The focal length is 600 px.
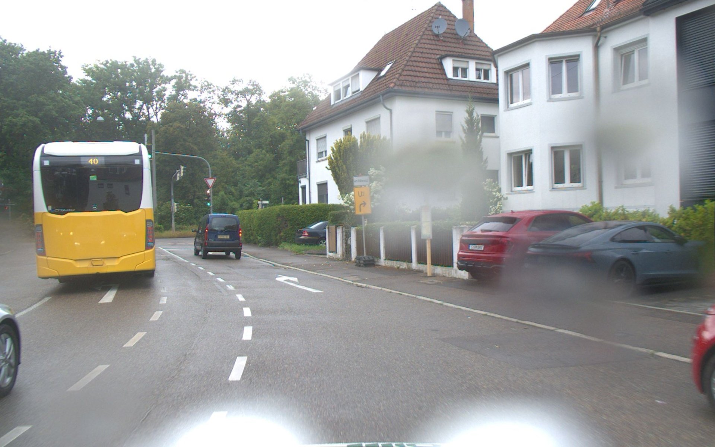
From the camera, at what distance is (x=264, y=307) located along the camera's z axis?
11.1 meters

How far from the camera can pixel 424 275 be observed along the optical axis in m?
16.5

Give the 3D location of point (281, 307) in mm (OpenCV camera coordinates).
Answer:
(-1514, 1543, 11087)

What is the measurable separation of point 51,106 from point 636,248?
60715 millimetres

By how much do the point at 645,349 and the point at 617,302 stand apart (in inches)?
141

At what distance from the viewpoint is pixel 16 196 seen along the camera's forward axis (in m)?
58.1

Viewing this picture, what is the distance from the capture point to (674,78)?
60.8ft

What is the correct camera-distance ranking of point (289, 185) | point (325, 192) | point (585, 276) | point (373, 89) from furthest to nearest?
point (289, 185)
point (325, 192)
point (373, 89)
point (585, 276)

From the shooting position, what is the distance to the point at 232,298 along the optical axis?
1223 centimetres

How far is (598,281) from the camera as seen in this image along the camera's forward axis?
10.9 metres

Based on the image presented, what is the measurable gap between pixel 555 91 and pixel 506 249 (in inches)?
607

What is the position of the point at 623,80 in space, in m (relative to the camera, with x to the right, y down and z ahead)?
(8.97, -4.57, 20.70)

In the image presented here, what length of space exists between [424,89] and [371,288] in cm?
1831

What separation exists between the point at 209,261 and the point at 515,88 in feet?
47.3

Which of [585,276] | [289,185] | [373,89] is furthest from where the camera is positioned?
[289,185]

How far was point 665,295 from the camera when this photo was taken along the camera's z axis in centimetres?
1152

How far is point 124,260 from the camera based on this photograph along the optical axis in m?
13.9

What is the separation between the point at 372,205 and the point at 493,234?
7533 mm

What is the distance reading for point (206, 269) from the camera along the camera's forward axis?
19666mm

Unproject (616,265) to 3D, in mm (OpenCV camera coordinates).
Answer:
(4656, 804, 11082)

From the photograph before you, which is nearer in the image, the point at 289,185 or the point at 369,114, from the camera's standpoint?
the point at 369,114

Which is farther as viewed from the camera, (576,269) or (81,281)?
(81,281)

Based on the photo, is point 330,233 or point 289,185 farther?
point 289,185
